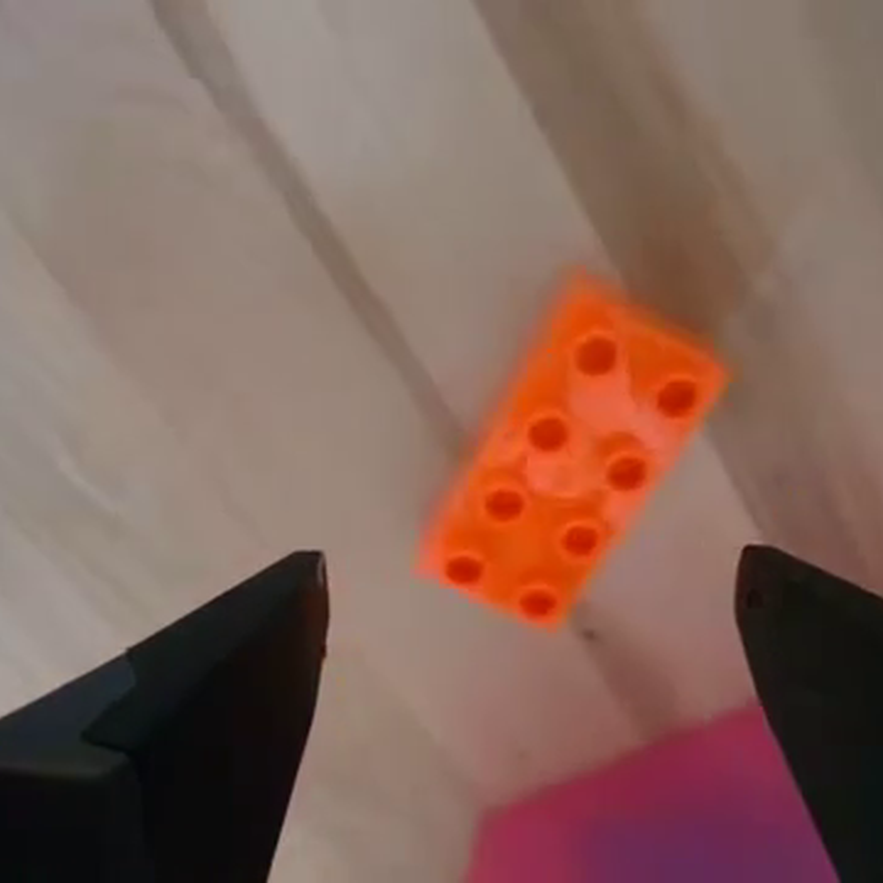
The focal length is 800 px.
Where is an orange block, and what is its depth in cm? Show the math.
Position in the image: (570, 452)
Opposite edges: (495, 417), (644, 503)
Size in the image = sqrt((644 - 495)^2 + (503 - 417)^2) = 172 px
True size ≈ 3.4 cm
Distance from the camera = focal length * true size / size in the image = 800 * 3.4 / 172 = 15.8 cm
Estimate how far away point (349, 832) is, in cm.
21.7
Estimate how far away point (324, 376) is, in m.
0.164
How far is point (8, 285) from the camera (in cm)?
15.9
